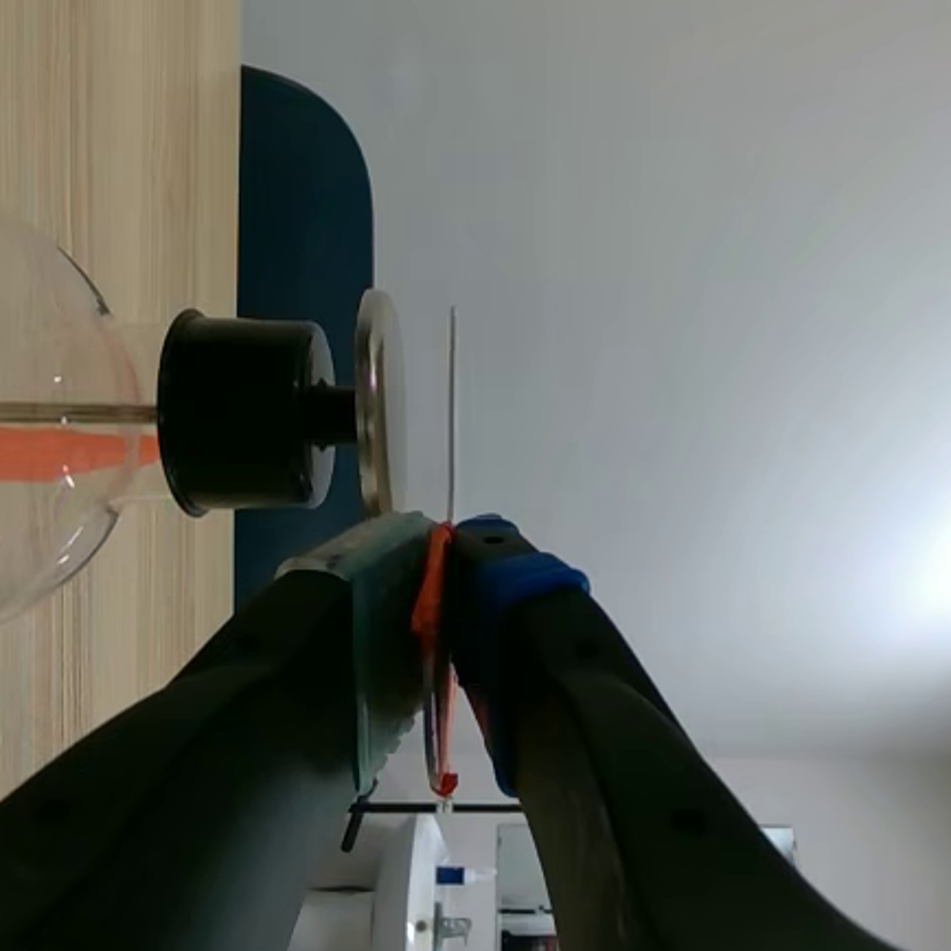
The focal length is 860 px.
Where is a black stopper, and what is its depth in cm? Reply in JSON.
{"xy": [250, 406], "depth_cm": 15.0}
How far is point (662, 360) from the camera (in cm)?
130.6
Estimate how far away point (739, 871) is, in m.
0.061
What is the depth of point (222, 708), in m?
0.076
